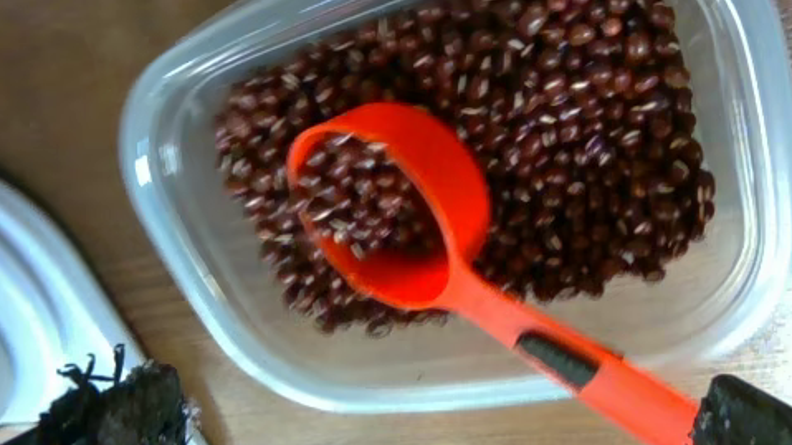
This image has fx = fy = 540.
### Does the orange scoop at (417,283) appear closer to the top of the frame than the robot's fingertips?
Yes.

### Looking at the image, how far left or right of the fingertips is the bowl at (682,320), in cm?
Right by 5.9 cm.

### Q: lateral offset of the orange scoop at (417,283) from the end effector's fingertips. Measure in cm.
Left by 0.9 cm.

